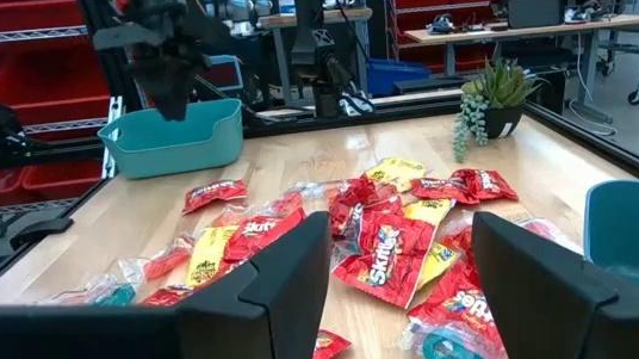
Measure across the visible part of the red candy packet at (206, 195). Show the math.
True size ≈ 7.7 cm
Opposite edges: (184, 202), (244, 185)
Size in pixels = sqrt((244 - 184)^2 + (202 - 185)^2) = 62 px
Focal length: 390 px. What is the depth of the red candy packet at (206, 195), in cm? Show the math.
Depth = focal length * true size / size in pixels = 390 * 7.7 / 62 = 48.4 cm
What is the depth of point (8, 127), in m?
0.670
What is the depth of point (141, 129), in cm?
64.4
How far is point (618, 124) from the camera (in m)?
2.426
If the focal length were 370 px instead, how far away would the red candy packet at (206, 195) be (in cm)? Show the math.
Depth = focal length * true size / size in pixels = 370 * 7.7 / 62 = 46.0 cm
